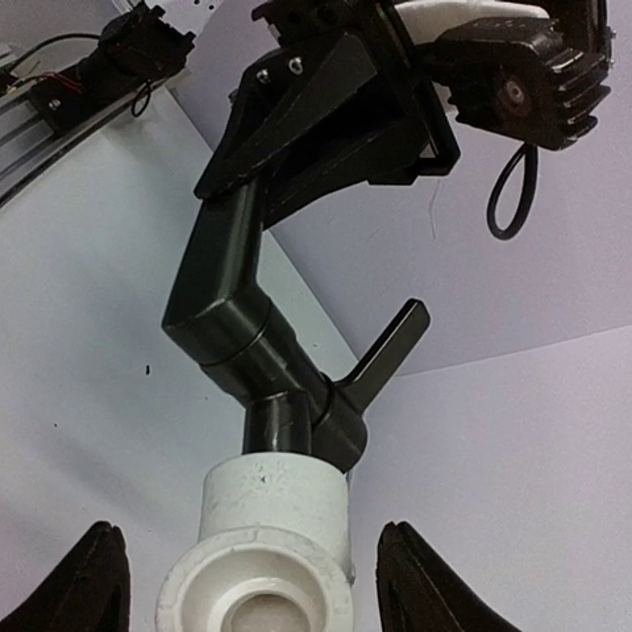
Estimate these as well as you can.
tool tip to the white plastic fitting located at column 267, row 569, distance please about 14 millimeters
